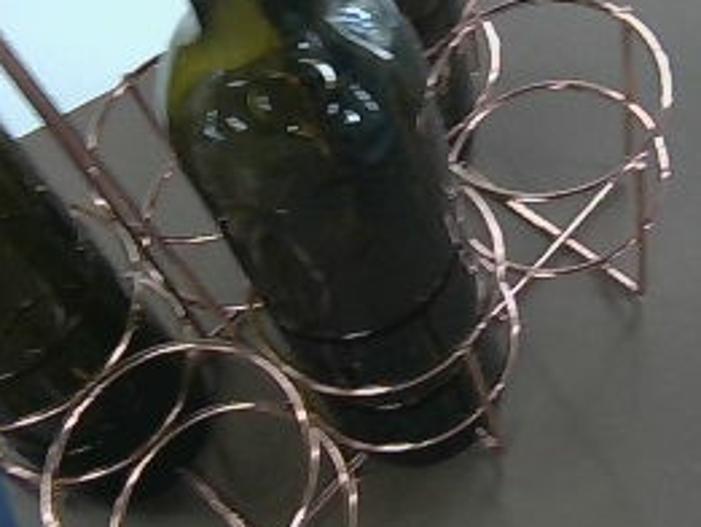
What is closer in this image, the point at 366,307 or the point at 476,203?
the point at 366,307

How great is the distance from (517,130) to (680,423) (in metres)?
0.153

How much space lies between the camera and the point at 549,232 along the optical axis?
0.531 metres

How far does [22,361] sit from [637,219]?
0.254 meters

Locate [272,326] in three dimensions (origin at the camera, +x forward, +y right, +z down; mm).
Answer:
(434, -27, 22)

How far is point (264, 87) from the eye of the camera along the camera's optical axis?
0.314 meters

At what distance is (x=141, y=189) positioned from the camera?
589 mm

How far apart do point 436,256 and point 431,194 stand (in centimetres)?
2.9

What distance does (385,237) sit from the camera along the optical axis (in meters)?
0.359

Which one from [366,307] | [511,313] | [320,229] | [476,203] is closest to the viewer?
[320,229]

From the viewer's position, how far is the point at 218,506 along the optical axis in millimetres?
506

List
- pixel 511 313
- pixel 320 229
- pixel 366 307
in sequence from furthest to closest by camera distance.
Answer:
pixel 511 313, pixel 366 307, pixel 320 229

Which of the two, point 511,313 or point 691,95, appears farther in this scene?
point 691,95

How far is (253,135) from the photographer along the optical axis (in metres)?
0.319

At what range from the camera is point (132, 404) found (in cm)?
46.8

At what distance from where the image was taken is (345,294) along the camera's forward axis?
0.374m

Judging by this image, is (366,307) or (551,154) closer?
(366,307)

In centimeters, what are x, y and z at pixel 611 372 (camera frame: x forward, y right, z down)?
(49.9, 10.5, 4.4)

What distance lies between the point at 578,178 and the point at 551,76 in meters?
0.056

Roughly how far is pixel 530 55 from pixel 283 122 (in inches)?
11.11

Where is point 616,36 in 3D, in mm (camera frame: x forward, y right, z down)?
(570, 123, -105)

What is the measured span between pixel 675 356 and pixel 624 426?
0.036m

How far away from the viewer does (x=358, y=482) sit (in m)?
0.500
